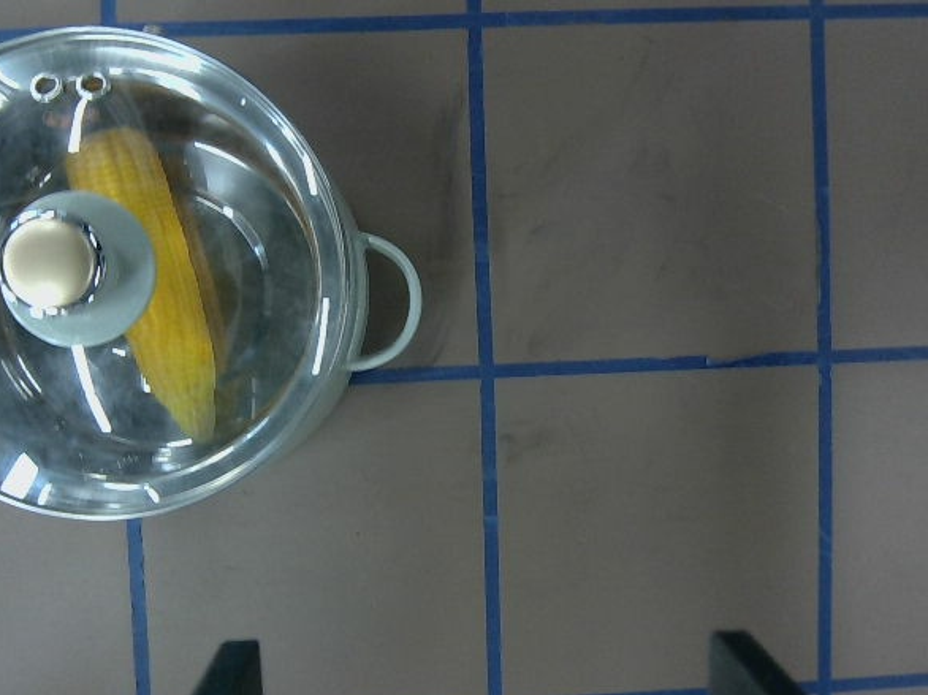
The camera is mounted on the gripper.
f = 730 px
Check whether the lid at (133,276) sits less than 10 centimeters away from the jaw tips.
No

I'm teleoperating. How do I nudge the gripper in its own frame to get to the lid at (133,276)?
Left 14.1 centimeters, up 8.9 centimeters and forward 17.3 centimeters

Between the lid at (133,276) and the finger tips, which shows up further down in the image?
The finger tips

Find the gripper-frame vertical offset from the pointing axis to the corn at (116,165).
Up 15.2 centimeters

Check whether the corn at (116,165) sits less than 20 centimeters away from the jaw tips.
No

